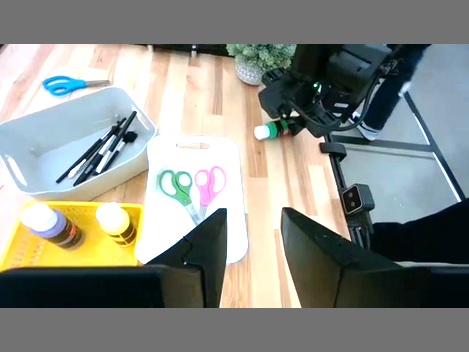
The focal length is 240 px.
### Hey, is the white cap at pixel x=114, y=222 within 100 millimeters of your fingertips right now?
Nope

